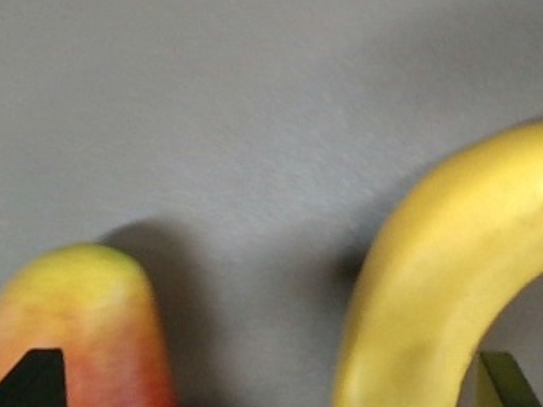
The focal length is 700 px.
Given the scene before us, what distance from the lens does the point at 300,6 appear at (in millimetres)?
212

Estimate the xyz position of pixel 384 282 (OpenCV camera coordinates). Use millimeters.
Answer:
(29, 20, 178)

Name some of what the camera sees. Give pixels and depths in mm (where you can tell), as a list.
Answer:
- banana (452, 280): 171 mm
- oblong red-yellow fruit (74, 406)

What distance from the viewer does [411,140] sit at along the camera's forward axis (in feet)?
0.679

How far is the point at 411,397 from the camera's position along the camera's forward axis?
0.573ft

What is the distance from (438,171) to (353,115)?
0.038 meters

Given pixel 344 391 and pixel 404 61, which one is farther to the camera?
pixel 404 61

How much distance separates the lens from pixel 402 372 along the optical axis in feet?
0.571

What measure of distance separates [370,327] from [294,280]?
0.049 m

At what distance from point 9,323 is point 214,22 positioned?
0.352ft

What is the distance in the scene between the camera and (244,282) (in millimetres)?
227

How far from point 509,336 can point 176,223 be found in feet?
0.358

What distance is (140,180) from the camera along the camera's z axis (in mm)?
234

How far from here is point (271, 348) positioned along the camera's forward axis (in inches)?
8.91

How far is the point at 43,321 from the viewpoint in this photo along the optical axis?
0.196 metres

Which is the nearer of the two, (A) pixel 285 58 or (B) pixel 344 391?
(B) pixel 344 391

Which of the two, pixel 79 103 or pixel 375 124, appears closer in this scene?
pixel 375 124

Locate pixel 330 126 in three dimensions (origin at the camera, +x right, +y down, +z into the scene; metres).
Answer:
(0.018, -0.024, 0.214)
